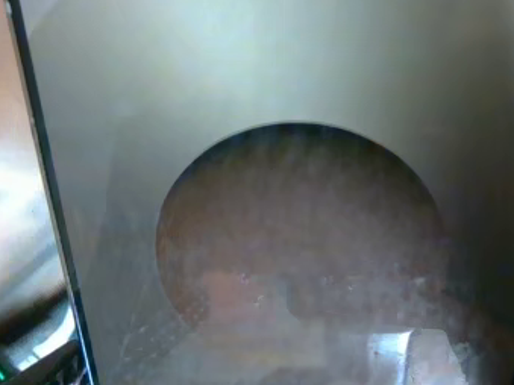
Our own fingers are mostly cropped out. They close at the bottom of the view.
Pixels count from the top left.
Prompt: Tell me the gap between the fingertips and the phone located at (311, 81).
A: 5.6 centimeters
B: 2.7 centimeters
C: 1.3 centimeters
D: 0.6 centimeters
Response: A: 5.6 centimeters

